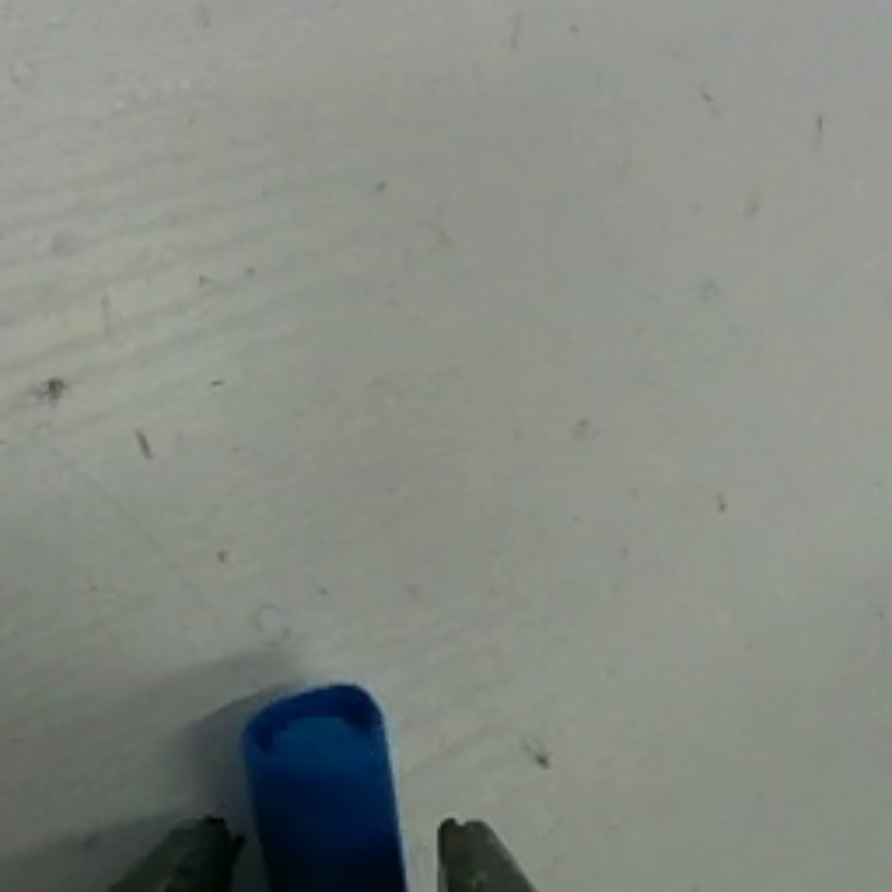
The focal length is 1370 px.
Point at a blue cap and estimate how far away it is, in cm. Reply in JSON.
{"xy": [316, 753], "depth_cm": 13.8}
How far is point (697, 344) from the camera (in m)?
0.176
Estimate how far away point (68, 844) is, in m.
0.144
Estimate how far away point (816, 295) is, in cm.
18.5
